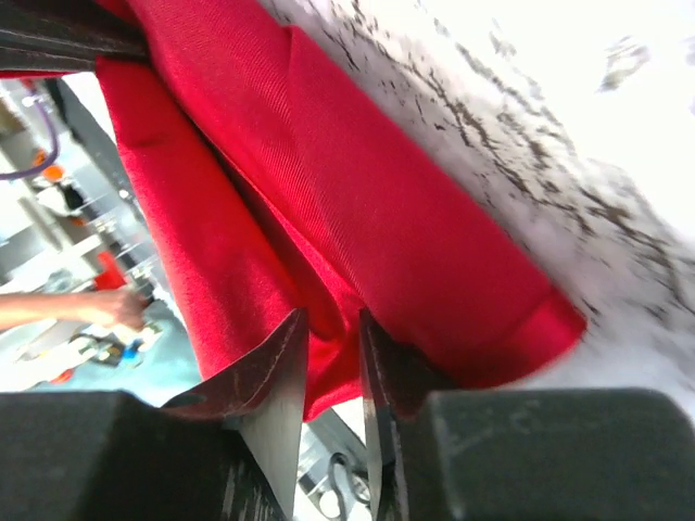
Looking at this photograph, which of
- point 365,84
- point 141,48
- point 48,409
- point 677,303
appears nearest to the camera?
point 48,409

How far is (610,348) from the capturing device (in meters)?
0.079

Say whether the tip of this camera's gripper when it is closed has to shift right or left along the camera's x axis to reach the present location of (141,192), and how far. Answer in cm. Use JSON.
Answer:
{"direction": "left", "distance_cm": 6.5}

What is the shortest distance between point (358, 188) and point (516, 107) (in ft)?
0.110

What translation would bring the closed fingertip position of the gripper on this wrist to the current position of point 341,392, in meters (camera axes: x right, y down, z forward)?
(0.003, 0.026, 0.000)

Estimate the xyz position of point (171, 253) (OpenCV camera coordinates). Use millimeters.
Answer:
(-61, -3, 145)

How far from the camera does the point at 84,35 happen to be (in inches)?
4.85

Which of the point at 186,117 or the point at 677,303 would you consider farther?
the point at 186,117

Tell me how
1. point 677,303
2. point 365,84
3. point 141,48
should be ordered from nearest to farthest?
point 677,303, point 365,84, point 141,48

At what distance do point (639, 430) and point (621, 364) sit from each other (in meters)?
0.057

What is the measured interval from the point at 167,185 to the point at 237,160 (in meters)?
0.028

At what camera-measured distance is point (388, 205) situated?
85mm

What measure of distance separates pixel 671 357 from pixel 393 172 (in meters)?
0.058

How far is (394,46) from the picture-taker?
0.244ft

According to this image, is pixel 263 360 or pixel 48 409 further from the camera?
pixel 263 360

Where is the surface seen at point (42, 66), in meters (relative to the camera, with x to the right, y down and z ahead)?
(-0.089, -0.057, 0.122)

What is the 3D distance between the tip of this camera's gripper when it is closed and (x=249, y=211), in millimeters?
49

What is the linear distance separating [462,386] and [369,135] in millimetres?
58

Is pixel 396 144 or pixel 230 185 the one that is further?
pixel 230 185

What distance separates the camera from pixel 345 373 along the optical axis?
0.147m

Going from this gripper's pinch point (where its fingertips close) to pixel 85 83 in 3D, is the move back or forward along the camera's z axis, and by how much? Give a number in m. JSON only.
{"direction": "forward", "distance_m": 0.120}

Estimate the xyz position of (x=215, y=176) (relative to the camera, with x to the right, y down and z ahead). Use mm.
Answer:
(-47, -30, 149)

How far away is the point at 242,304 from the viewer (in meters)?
0.147

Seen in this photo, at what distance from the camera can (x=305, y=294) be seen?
151 mm

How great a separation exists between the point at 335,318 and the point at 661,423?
0.391ft

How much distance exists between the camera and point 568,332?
0.254ft

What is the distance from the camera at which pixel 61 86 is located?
0.337m
